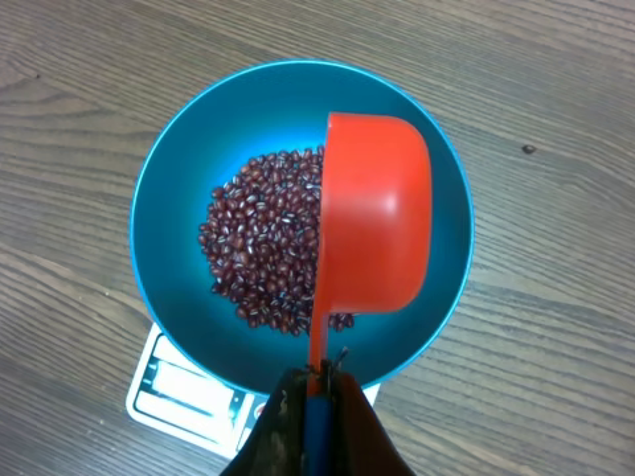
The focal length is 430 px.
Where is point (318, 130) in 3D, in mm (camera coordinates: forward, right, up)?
(265, 1, 66)

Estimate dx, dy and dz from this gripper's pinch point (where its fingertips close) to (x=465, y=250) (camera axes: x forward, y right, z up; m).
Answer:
(0.108, 0.068, 0.028)

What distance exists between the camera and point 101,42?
0.33 metres

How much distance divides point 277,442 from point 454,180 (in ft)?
0.57

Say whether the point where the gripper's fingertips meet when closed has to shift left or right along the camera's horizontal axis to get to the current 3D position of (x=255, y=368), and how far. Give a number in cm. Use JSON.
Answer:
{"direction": "left", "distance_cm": 3.4}

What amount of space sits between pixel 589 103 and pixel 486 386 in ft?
0.74

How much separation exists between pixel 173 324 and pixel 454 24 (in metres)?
0.30

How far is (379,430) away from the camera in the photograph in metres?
0.07

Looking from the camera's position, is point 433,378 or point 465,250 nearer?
point 465,250

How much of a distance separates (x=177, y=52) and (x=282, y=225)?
176mm

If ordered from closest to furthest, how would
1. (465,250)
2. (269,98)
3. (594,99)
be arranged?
(465,250)
(269,98)
(594,99)

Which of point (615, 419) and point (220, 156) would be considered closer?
point (220, 156)

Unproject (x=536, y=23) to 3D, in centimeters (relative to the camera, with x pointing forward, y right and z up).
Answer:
(32.7, 17.1, 16.8)

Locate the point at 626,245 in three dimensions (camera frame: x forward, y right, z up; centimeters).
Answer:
(30.3, 22.4, -0.5)

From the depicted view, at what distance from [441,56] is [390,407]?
26.2 cm

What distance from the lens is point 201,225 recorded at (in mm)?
261

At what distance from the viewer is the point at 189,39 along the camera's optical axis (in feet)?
1.09

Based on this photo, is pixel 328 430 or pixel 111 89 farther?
pixel 111 89

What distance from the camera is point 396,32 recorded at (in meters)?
0.33

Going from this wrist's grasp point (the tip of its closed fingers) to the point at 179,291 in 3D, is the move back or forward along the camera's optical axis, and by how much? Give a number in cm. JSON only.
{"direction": "forward", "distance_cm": 13.6}

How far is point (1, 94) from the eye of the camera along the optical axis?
1.084 ft

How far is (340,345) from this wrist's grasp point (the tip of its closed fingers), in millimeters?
158

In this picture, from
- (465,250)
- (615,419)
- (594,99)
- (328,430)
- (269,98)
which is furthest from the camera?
(594,99)

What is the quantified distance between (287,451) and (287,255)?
19.8cm

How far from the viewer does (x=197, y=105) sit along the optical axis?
0.709 ft

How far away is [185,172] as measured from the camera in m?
0.24

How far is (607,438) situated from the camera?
287mm
